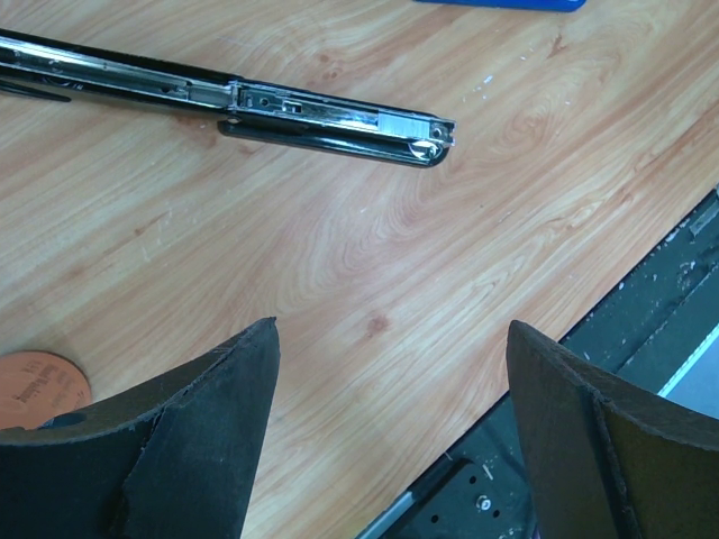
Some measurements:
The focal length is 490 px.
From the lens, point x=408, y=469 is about 353 mm away.
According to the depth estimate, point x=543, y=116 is 375 mm from the camera.
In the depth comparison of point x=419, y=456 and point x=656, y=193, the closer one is point x=419, y=456.
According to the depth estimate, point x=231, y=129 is 287 mm from the camera.
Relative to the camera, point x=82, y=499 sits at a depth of 58 mm.
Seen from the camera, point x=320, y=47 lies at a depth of 310 mm.
